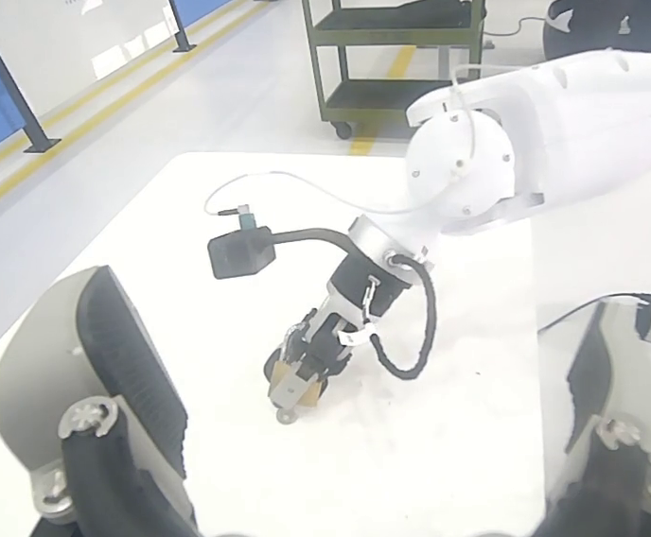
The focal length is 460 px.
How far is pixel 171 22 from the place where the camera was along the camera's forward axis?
3271 millimetres

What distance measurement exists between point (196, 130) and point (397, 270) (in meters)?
2.281

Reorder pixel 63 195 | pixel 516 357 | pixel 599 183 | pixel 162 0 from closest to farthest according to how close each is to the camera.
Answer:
1. pixel 599 183
2. pixel 516 357
3. pixel 63 195
4. pixel 162 0

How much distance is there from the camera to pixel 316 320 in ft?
1.218

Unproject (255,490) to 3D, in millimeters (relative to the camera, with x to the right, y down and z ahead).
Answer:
(-57, 180, 370)

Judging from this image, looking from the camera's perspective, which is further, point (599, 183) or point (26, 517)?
point (26, 517)

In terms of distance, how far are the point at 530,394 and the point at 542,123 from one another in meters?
0.238

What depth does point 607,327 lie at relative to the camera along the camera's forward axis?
0.100m

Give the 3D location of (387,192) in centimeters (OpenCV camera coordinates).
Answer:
(9.0, -11.1, 65.5)

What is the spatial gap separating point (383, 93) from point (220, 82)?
4.307ft

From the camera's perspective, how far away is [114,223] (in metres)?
0.686

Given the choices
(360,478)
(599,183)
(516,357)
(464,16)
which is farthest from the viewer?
(464,16)

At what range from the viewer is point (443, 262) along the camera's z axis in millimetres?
529

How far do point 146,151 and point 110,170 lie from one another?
7.73 inches

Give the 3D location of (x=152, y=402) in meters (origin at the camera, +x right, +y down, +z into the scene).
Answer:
(-0.040, 0.031, 0.108)

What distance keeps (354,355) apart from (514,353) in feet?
0.518

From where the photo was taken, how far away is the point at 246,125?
7.794 feet

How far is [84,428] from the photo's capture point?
3.35 inches

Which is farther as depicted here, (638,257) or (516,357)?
(638,257)

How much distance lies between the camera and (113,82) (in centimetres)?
287.5

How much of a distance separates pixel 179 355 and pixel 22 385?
0.414 meters

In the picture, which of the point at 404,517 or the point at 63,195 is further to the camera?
the point at 63,195

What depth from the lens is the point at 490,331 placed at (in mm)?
447
